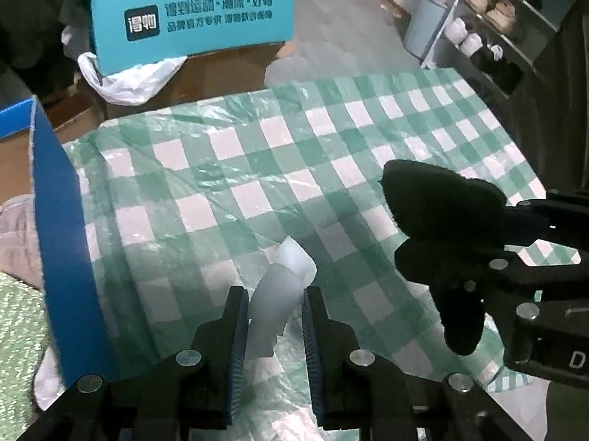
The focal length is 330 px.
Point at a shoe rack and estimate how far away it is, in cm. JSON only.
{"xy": [503, 6], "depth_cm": 73.1}
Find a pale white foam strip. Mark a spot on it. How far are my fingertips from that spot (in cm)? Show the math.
Where the fingertips would meet: at (270, 296), depth ≈ 13.1 cm
Pale white foam strip: at (280, 289), depth ≈ 11.6 cm
Ahead = object depth - fingertip depth = 11.6 - 13.1 = -1.5 cm
Right of the fingertips ≈ 0.4 cm
Down from the fingertips ≈ -0.6 cm
Straight-line distance = sqrt(ahead^2 + right^2 + down^2) = sqrt((-1.5)^2 + 0.4^2 + (-0.6)^2) = 1.7 cm
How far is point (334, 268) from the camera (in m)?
0.30
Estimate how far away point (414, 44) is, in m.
1.18
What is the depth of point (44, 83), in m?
0.63
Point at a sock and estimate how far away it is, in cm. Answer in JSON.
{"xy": [445, 213], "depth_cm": 11.9}
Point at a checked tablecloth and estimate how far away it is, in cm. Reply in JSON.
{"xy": [274, 171], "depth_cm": 33.4}
